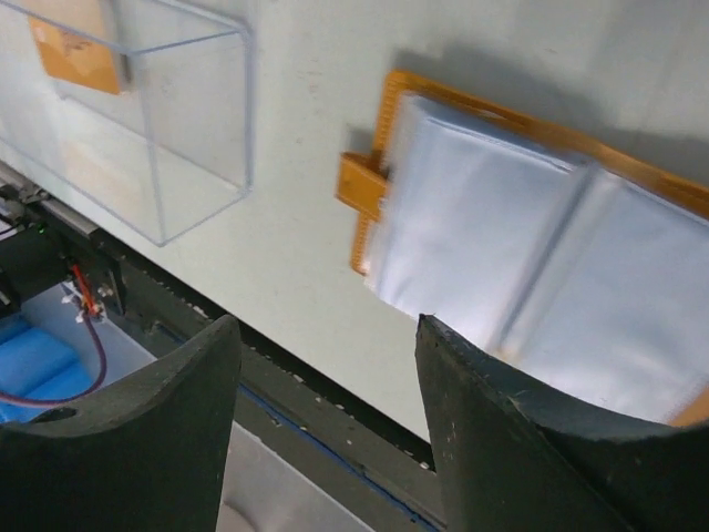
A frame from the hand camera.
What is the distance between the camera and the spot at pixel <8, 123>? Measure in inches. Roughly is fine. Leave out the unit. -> 17
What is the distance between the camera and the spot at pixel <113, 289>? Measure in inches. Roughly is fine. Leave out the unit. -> 17
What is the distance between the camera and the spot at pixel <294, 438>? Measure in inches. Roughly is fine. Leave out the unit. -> 15
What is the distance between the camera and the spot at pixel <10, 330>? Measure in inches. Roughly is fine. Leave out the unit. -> 26
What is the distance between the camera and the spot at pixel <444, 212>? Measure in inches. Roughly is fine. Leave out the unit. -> 7
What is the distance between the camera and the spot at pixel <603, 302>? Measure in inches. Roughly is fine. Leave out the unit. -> 7
